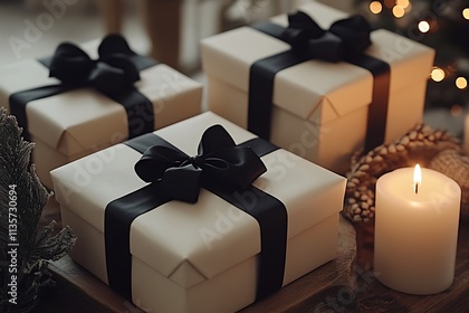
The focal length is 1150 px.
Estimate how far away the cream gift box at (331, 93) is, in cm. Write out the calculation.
Edges: (207, 99), (423, 102)
True size ≈ 20.0 cm
Size in pixels = √((423 − 207)² + (102 − 99)²) = 216 px
Depth = focal length × true size / size in pixels = 1150 × 20.0 / 216 = 106.5 cm
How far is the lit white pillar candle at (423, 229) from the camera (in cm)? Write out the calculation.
Edges: (417, 166), (417, 294)
True size ≈ 10.5 cm
Size in pixels = 294 − 166 = 128 px
Depth = focal length × true size / size in pixels = 1150 × 10.5 / 128 = 94.3 cm
